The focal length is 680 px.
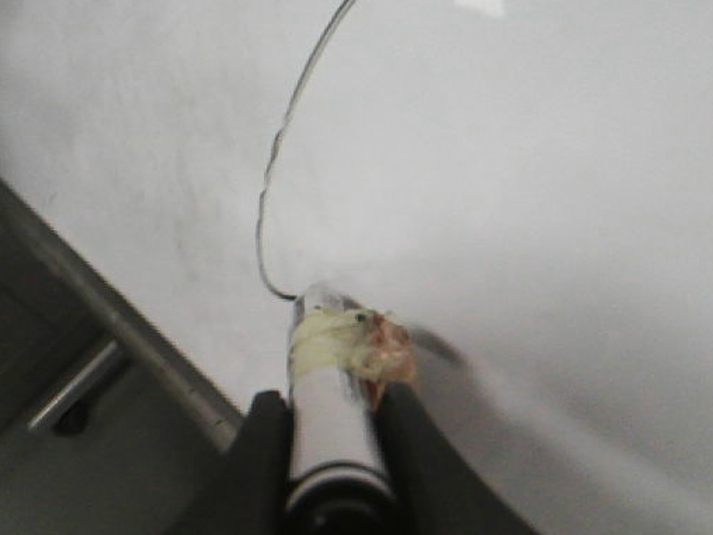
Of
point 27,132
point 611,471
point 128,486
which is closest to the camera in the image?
point 611,471

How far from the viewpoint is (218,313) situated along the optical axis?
10.17 inches

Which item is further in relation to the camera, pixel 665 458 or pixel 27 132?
pixel 27 132

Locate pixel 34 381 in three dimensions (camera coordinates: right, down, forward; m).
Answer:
(-0.687, 0.242, 1.457)

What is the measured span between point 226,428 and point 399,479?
185 mm

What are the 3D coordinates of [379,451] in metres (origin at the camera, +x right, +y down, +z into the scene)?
(0.003, 0.026, 0.098)

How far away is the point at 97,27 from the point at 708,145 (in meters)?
0.233

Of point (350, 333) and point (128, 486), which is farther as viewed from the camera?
point (128, 486)

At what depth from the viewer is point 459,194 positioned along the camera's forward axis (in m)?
0.176

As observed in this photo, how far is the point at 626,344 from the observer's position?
0.509 ft

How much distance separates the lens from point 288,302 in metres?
0.229

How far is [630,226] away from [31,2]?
28.4 cm

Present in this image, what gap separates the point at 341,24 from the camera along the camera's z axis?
0.627 ft

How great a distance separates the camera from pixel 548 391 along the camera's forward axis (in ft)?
0.560

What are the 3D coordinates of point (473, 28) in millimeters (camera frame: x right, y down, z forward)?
(28, -57, 165)

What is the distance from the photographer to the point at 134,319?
0.298m

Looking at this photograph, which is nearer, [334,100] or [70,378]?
[334,100]

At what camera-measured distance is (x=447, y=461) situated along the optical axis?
89mm

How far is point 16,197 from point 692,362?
33.2cm

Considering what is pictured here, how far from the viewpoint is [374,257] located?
200 millimetres

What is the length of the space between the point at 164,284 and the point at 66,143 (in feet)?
0.294

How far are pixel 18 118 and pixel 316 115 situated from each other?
0.210 m

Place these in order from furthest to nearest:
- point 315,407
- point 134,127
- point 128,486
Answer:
point 128,486 > point 134,127 > point 315,407
